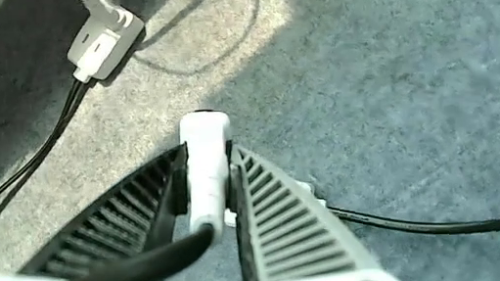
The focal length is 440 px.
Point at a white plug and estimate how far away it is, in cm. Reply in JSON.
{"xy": [205, 137], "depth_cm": 13.6}
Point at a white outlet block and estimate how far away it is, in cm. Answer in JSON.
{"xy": [102, 40], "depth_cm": 32.5}
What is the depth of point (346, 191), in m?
0.256
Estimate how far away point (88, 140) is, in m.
0.323
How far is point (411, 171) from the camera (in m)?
0.249
